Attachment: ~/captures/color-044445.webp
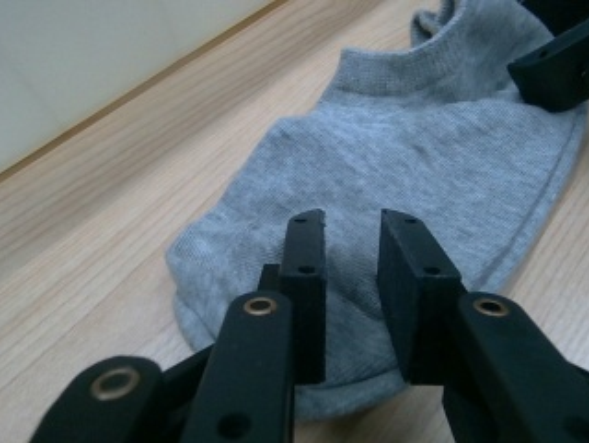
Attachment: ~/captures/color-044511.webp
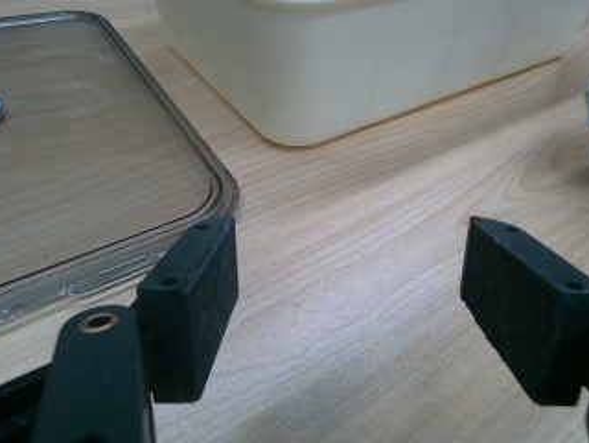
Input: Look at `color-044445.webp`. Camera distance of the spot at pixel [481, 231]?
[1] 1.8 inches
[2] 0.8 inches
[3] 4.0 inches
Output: 3
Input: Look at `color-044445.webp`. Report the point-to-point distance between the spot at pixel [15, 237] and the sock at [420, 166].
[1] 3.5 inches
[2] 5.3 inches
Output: 2
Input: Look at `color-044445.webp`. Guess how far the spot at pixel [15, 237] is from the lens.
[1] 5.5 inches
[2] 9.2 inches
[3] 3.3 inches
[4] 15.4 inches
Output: 1
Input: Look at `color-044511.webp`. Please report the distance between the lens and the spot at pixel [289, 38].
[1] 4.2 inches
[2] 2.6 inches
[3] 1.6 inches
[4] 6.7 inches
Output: 4
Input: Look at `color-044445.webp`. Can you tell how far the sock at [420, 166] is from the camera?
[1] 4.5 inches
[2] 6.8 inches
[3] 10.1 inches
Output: 1
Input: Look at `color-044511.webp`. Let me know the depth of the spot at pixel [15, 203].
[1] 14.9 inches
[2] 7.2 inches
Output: 2
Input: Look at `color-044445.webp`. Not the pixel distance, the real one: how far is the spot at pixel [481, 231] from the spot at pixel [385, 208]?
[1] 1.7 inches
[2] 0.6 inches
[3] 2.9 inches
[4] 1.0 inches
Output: 4
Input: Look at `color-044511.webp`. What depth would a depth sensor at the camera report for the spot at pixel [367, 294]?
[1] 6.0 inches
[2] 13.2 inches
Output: 1
